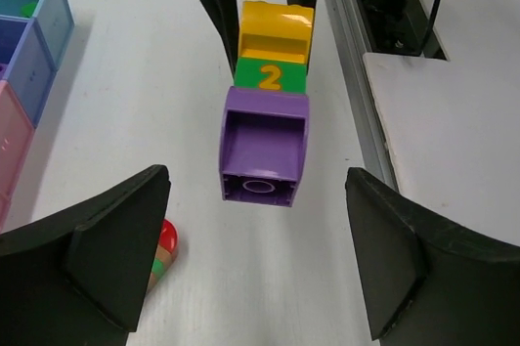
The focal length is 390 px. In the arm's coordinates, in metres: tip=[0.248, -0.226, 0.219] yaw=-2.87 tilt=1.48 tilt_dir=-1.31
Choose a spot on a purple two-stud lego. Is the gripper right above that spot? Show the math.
Purple two-stud lego: at (264, 133)
Spot straight below the gripper: (255, 175)
Offset right in the picture ≈ 0.002 m
Offset up in the picture ≈ 0.013 m
Picture right, in the arm's axes = (cos(yaw), sin(yaw)) = (cos(-2.87), sin(-2.87)) = (-0.963, -0.268)
Picture up, in the arm's axes = (-sin(yaw), cos(yaw)) = (0.268, -0.963)
Move = offset right × picture right + offset up × picture up = 0.002 × (-0.963, -0.268) + 0.013 × (0.268, -0.963) = (0.002, -0.013) m
Target = tip + move = (0.248, -0.226) + (0.002, -0.013) = (0.250, -0.239) m
Distance to move = √(0.002² + (-0.013)²) = 0.013 m
Lined up (within 0.02 m)? 0.013 < 0.02, so yes
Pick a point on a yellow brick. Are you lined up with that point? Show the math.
Yellow brick: at (275, 31)
Spot straight below the gripper: (255, 175)
Offset right in the picture ≈ 0.004 m
Offset up in the picture ≈ 0.064 m
Picture right, in the arm's axes = (cos(yaw), sin(yaw)) = (cos(-2.87), sin(-2.87)) = (-0.963, -0.268)
Picture up, in the arm's axes = (-sin(yaw), cos(yaw)) = (0.268, -0.963)
Move = offset right × picture right + offset up × picture up = 0.004 × (-0.963, -0.268) + 0.064 × (0.268, -0.963) = (0.013, -0.063) m
Target = tip + move = (0.248, -0.226) + (0.013, -0.063) = (0.261, -0.289) m
Distance to move = √(0.013² + (-0.063)²) = 0.064 m
Lined up (within 0.02 m)? 0.064 ≥ 0.02, so no
